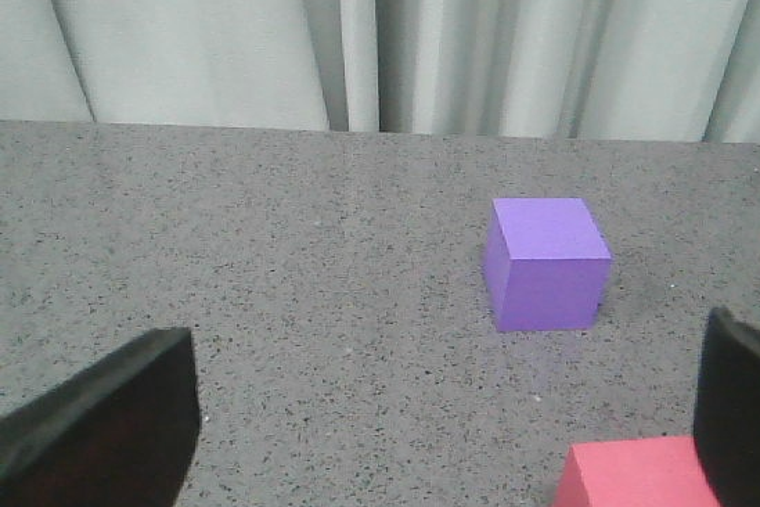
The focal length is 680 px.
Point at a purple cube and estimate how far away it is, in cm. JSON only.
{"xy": [548, 259], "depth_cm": 39.0}
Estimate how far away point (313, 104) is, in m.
0.59
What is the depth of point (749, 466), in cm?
8.5
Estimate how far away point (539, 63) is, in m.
0.59
